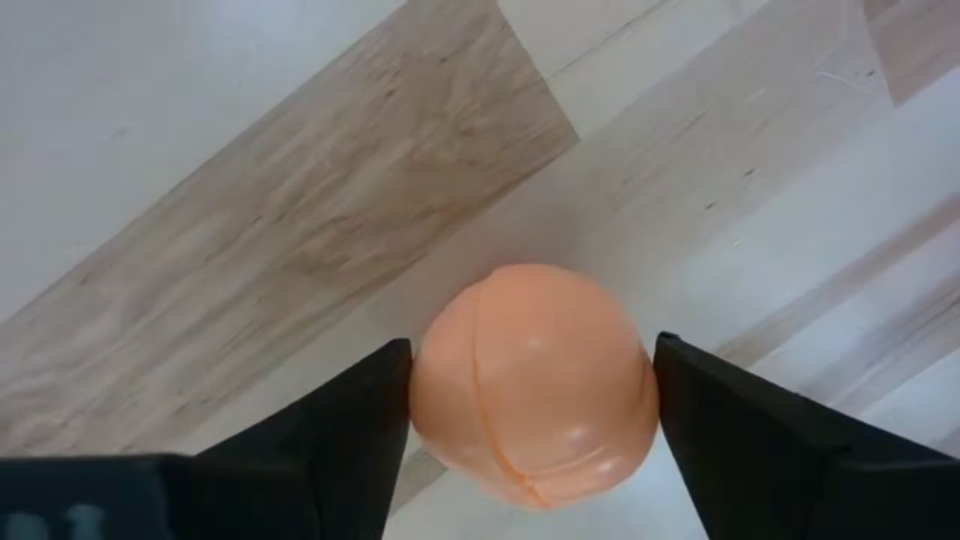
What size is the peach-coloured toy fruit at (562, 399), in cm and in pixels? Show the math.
True size ≈ 5.0 cm
Edges: (435, 321), (647, 452)
Size in pixels = √((647 - 435)² + (452 - 321)²) = 249 px
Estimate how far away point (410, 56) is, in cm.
10.4
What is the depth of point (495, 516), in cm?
15.1
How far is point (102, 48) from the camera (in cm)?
9.6
